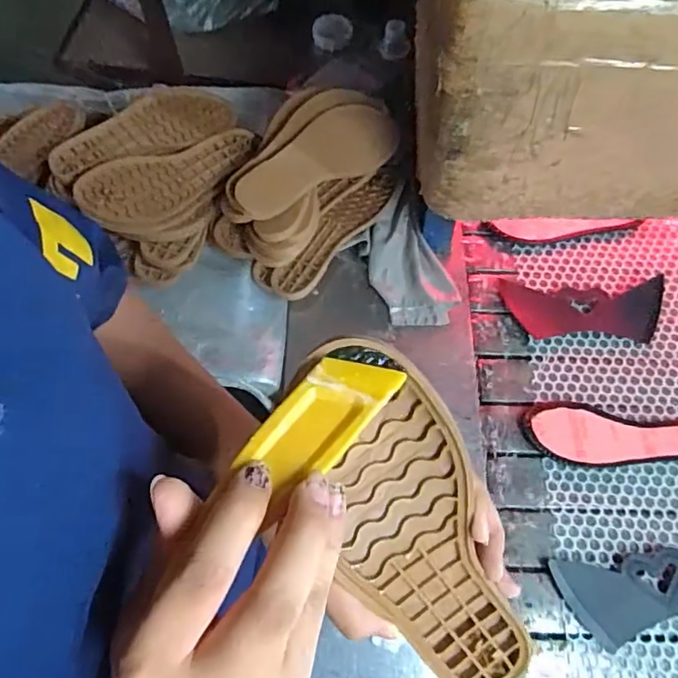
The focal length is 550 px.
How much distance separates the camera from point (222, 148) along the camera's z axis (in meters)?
0.728

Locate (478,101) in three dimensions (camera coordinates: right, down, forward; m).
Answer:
(0.131, -0.223, 0.527)

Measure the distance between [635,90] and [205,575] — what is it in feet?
1.795

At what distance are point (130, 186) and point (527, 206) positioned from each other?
1.524 feet

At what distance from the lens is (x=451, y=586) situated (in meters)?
0.295

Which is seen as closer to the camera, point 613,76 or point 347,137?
point 613,76

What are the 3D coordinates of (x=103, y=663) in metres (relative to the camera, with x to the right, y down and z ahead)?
(-0.095, 0.131, 0.220)

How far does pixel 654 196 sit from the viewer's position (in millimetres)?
615

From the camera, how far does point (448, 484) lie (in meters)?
0.269

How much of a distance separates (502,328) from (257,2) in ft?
2.884

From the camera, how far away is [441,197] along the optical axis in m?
0.642

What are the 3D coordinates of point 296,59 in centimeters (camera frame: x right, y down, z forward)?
(-8.7, -58.1, 118.6)

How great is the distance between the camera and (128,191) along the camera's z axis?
66.7 cm

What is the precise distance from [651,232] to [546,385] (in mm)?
295

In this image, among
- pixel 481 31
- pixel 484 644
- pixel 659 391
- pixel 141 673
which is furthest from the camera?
pixel 659 391

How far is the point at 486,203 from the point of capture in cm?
63.3

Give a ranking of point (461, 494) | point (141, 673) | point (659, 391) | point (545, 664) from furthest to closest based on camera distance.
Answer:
point (659, 391) → point (545, 664) → point (461, 494) → point (141, 673)

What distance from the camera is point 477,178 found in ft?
1.997

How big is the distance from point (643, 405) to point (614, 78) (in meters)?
0.393

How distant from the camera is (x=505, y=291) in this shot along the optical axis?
76.4 centimetres

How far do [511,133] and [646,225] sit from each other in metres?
0.368

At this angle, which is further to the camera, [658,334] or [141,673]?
[658,334]

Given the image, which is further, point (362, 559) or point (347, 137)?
point (347, 137)
